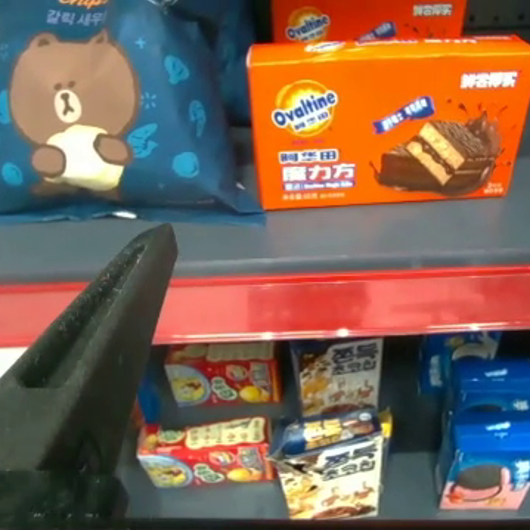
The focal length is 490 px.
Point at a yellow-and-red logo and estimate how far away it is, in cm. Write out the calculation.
Position in the image: (306, 101)
Edge pixels: (278, 95), (331, 119)
Apparent size = sqrt((331 - 278)^2 + (119 - 95)^2) = 58 px
Real size ≈ 3.4 cm
Distance from the camera = focal length * real size / apparent size = 490 * 3.4 / 58 = 28.7 cm
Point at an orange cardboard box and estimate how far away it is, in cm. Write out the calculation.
Position in the image: (389, 117)
Edge pixels: (253, 127), (525, 117)
Apparent size = sqrt((525 - 253)^2 + (127 - 117)^2) = 272 px
Real size ≈ 17.2 cm
Distance from the camera = focal length * real size / apparent size = 490 * 17.2 / 272 = 31.0 cm
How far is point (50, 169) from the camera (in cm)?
29.2
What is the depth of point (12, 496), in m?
0.063
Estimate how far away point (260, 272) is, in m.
0.297
